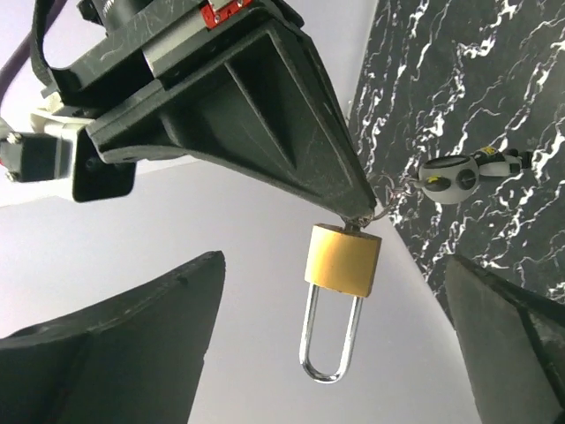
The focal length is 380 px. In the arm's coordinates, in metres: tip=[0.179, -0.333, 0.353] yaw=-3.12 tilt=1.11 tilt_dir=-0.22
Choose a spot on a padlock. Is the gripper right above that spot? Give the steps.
Padlock: at (344, 249)
Spot straight below the gripper: (361, 250)
Error right in the image ≈ -0.005 m
Error up in the image ≈ -0.002 m
Image right, in the arm's axes = (cos(yaw), sin(yaw)) = (cos(-3.12), sin(-3.12)) = (-1.000, -0.022)
Image up, in the arm's axes = (-sin(yaw), cos(yaw)) = (0.022, -1.000)
Move = error right × image right + error up × image up = -0.005 × (-1.000, -0.022) + (-0.002) × (0.022, -1.000) = (0.005, 0.002) m
Goal = tip + move = (0.179, -0.333) + (0.005, 0.002) = (0.184, -0.331) m
Length of the move = √(0.005² + 0.002²) = 0.005 m
Lined up (within 0.02 m)? 0.005 < 0.02, so yes
